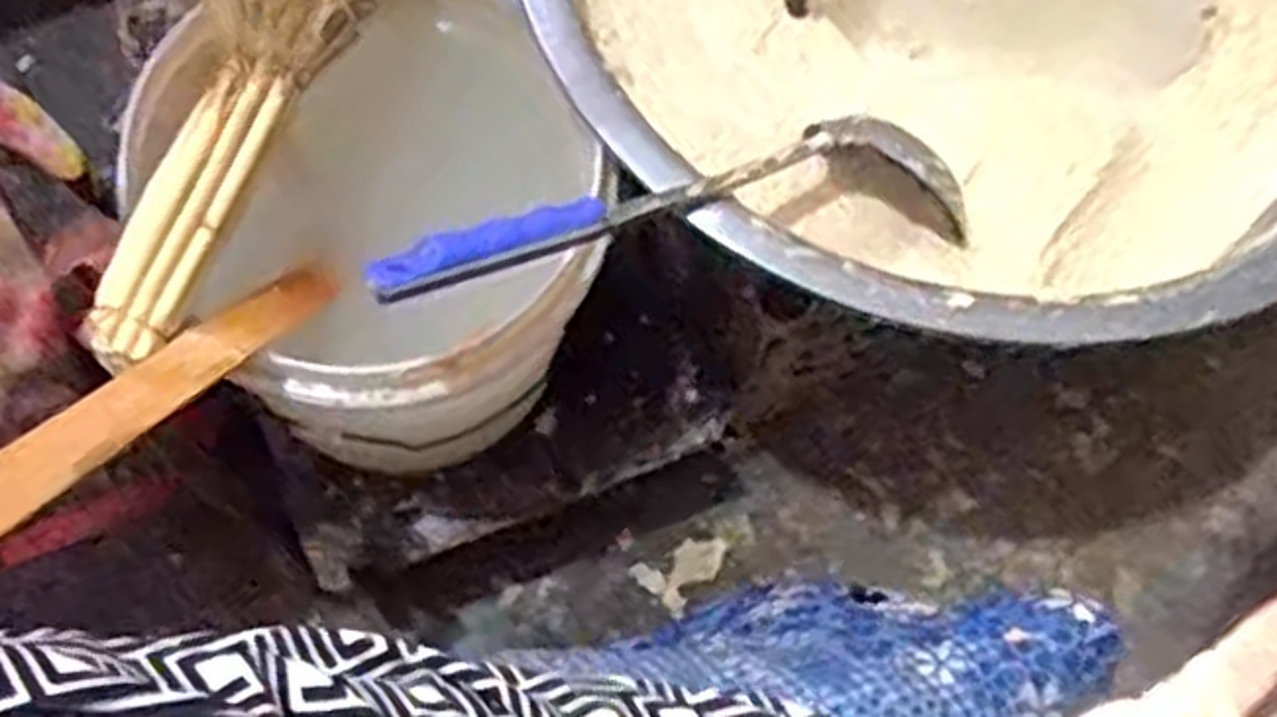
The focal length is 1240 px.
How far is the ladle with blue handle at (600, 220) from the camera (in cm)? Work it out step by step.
Opposite edges: (367, 266), (962, 205)
Actual span: about 29.6 cm
Span in pixels = sqrt((962 - 367)^2 + (266 - 205)^2) = 598 px
Distance = focal length * actual span / span in pixels = 1240 * 29.6 / 598 = 61.4 cm
